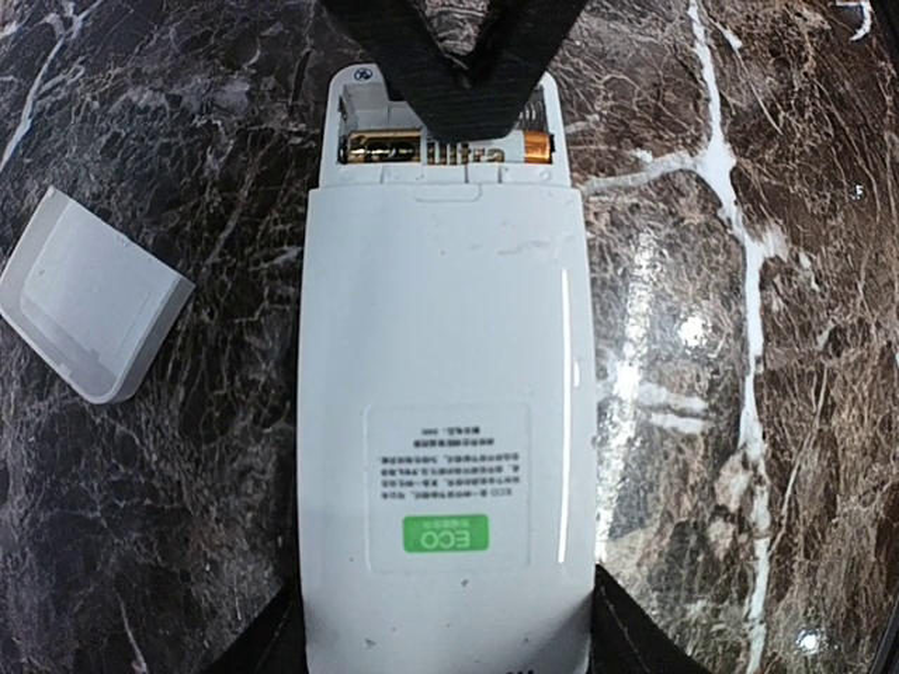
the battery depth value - 9 cm
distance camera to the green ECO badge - 8 cm
